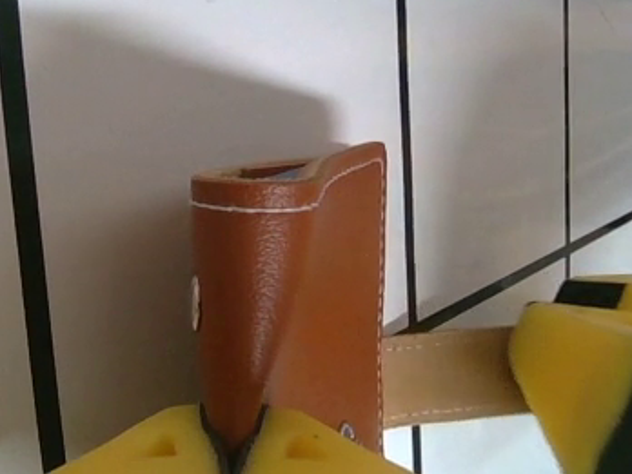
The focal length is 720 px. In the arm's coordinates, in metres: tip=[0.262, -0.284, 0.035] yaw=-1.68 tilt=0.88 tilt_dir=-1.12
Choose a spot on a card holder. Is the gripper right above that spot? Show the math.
Card holder: pixel (293, 293)
Spot straight below the gripper: (104, 400)
Error right in the image ≈ 0.001 m
Error up in the image ≈ 0.021 m
Image right, in the arm's axes = (cos(yaw), sin(yaw)) = (cos(-1.68), sin(-1.68)) = (-0.109, -0.994)
Image up, in the arm's axes = (-sin(yaw), cos(yaw)) = (0.994, -0.109)
Move = error right × image right + error up × image up = 0.001 × (-0.109, -0.994) + 0.021 × (0.994, -0.109) = (0.021, -0.003) m
New position = tip + move = (0.262, -0.284) + (0.021, -0.003) = (0.283, -0.287) m
Distance to move = √(0.021² + (-0.003)²) = 0.021 m
Lined up (within 0.02 m)? 0.021 ≥ 0.02, so no
